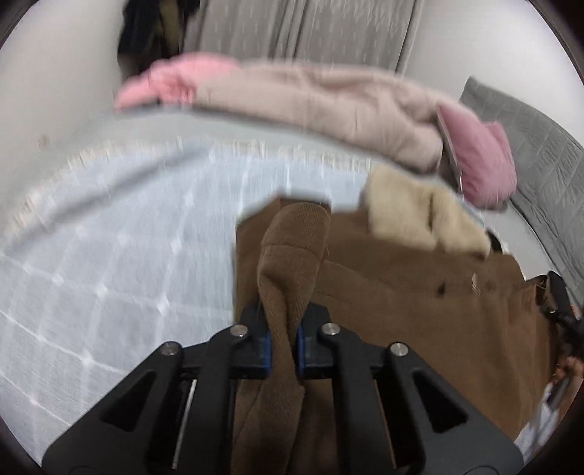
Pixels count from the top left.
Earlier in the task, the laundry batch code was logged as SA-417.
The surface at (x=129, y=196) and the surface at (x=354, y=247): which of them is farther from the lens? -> It's the surface at (x=129, y=196).
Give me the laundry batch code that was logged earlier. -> The logged laundry batch code was SA-417.
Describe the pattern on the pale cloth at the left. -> Faint checks or grid lines
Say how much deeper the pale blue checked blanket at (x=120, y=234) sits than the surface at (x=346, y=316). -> Roughly 56 millimeters farther from the camera.
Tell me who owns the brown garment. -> I can't tell who owns it from the photo.
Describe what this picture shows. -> A brown garment is bunched up near a black gripper, with a pale checked cloth beside it and pinkish fabric near a window in the background.
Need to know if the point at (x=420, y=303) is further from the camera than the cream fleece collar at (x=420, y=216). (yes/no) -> No.
